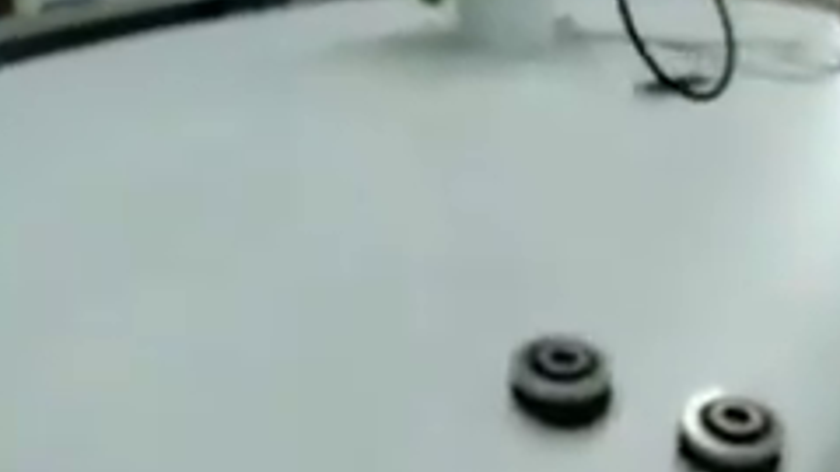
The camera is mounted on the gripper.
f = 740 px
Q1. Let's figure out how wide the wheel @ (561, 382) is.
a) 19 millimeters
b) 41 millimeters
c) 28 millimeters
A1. b) 41 millimeters

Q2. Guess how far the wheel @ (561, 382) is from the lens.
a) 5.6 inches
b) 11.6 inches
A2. b) 11.6 inches

